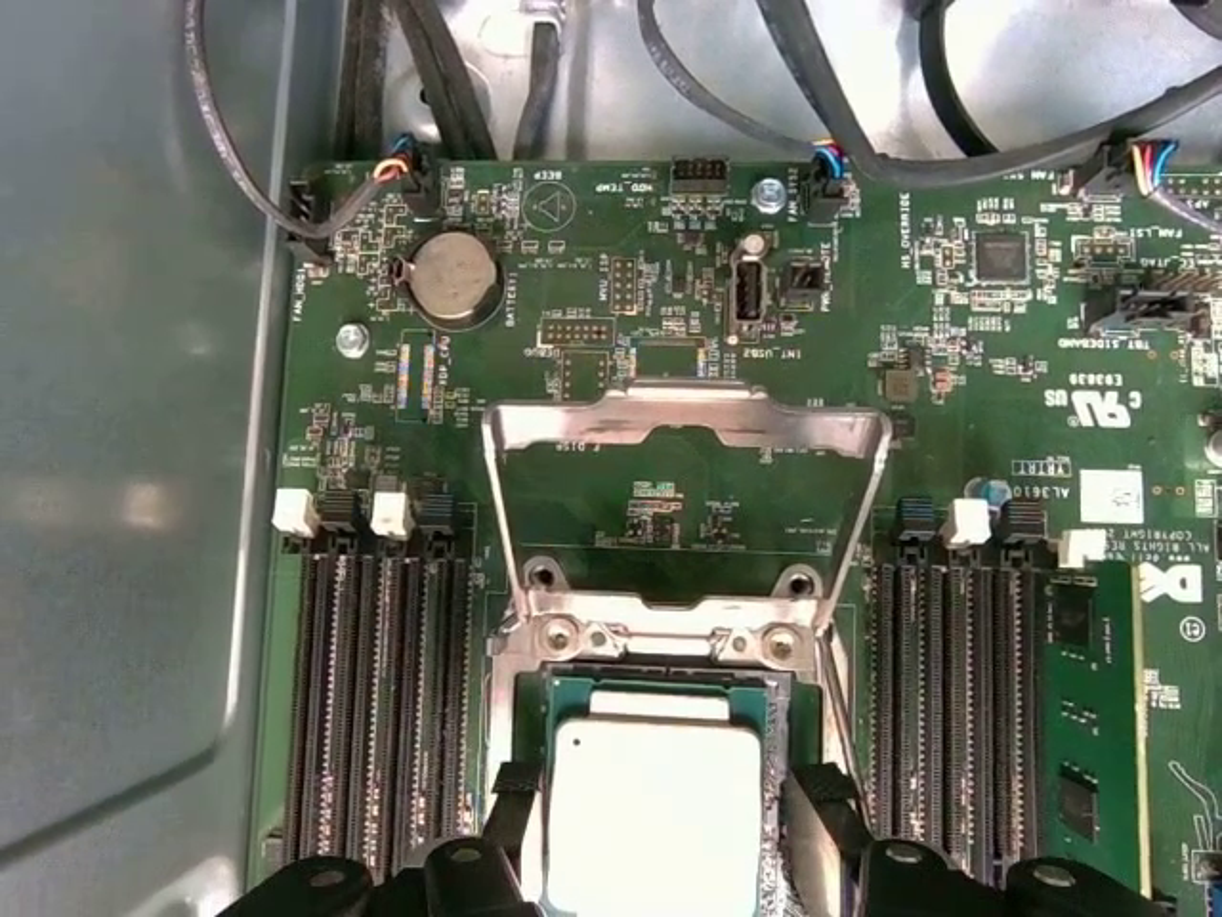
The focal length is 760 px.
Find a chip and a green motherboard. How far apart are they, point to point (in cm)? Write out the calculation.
Chip: pixel (999, 249), depth ≈ 16.8 cm
Green motherboard: pixel (1024, 319), depth ≈ 16.7 cm
Gap across the image ≈ 1.7 cm
Depth gap = 16.8 - 16.7 = 0.1 cm
Distance = sqrt(gap across the image^2 + depth gap^2) = sqrt(1.7^2 + 0.1^2) = 1.7 cm
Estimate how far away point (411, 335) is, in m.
0.17
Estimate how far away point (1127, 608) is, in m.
0.13
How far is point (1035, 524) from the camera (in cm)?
14.4
